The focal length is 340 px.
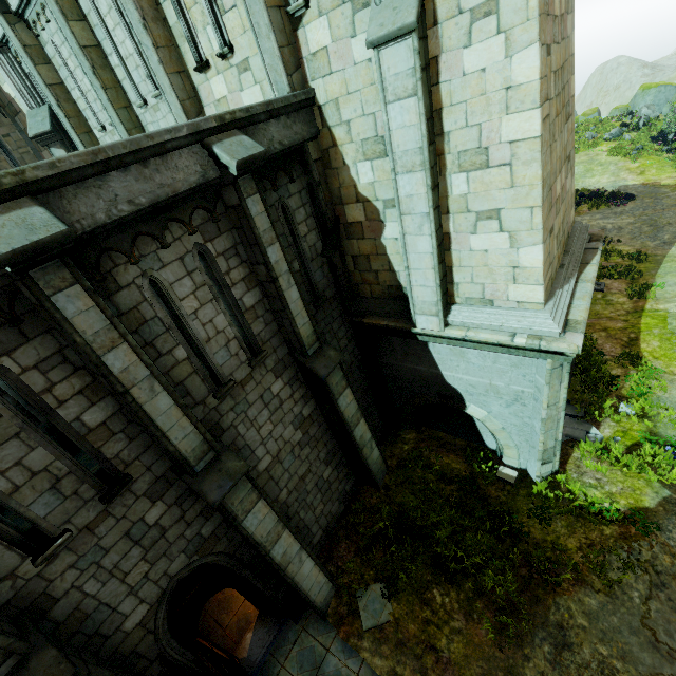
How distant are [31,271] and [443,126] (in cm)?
646

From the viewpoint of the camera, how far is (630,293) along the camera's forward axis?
1447 centimetres

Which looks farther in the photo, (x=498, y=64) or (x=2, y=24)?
(x=2, y=24)

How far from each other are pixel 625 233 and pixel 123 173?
23908 mm

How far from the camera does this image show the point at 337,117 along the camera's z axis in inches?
274

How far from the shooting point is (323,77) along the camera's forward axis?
669cm

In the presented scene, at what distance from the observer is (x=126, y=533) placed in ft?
18.0

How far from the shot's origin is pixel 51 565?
4750mm

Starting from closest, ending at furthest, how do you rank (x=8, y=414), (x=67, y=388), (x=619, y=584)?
(x=8, y=414) < (x=67, y=388) < (x=619, y=584)

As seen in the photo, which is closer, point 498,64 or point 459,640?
point 498,64

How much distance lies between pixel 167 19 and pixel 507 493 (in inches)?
572

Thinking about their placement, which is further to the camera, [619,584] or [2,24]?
[2,24]

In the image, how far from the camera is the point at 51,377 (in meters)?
4.46

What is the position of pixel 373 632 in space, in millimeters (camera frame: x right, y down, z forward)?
(815, 6779, 7789)

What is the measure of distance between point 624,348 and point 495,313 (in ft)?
27.4

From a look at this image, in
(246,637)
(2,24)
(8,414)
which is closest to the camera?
(8,414)

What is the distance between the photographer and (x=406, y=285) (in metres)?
8.23

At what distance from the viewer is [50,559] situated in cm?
474

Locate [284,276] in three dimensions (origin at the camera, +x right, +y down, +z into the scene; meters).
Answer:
(-1.08, -1.25, 6.85)

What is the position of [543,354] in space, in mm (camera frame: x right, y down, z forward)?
(4122, 328, 6781)

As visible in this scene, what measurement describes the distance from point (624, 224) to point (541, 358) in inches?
741

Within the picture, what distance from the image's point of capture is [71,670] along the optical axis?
431cm

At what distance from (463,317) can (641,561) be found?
21.6 feet
